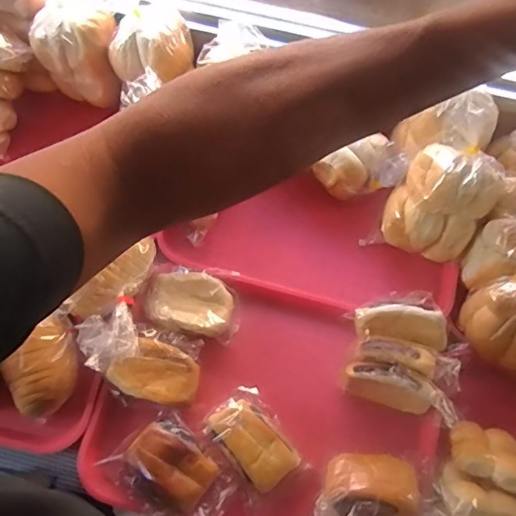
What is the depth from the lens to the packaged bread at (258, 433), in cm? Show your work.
Edge pixels: (225, 400), (286, 476)
Actual size across the view: about 11.8 cm
Apparent size = sqrt((286 - 225)^2 + (476 - 400)^2) = 97 px
Focal length: about 500 px
Distance from the camera = focal length * actual size / apparent size = 500 * 11.8 / 97 = 60.8 cm
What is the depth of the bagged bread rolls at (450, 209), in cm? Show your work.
Edge pixels: (479, 151), (414, 252)
Actual size across the view: about 15.6 cm
Apparent size = sqrt((479 - 414)^2 + (252 - 151)^2) = 120 px
Distance from the camera = focal length * actual size / apparent size = 500 * 15.6 / 120 = 65.0 cm
